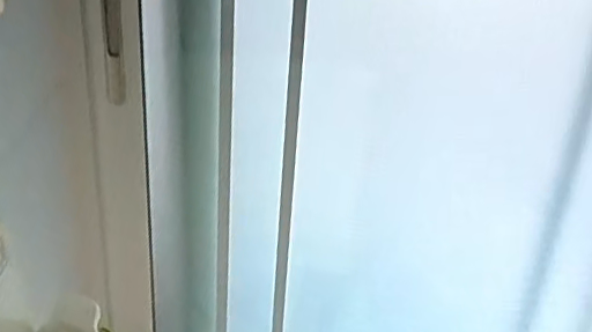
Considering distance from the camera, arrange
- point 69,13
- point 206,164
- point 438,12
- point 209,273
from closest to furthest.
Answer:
point 438,12
point 69,13
point 206,164
point 209,273

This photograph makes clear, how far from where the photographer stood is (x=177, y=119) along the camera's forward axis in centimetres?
105.7

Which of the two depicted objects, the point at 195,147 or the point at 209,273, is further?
the point at 209,273

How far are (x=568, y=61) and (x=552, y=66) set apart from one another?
0.029 meters

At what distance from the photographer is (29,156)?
106.9 centimetres

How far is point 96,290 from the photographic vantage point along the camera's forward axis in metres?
1.244

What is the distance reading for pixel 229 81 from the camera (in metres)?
0.971

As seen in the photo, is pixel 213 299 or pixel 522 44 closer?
pixel 522 44

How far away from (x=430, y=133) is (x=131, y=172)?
460 millimetres

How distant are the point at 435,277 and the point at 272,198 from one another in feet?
1.083

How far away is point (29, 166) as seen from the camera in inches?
42.45

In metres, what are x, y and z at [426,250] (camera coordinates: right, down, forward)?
(0.235, 0.153, 1.340)

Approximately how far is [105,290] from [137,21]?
52.1 cm

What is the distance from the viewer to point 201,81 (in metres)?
1.004

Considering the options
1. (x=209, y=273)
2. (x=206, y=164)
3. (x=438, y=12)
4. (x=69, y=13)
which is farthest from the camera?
(x=209, y=273)

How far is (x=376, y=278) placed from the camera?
1.311 meters

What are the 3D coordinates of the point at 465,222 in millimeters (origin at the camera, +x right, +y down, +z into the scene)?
(311, 105, 1366)

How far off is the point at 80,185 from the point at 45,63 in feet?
0.764

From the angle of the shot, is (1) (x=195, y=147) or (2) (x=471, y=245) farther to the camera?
(2) (x=471, y=245)

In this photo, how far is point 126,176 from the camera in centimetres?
108.6

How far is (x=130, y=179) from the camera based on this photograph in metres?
1.090

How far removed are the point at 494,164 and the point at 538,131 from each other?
92 millimetres

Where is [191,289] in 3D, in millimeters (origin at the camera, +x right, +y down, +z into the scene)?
(-181, 214, 1248)
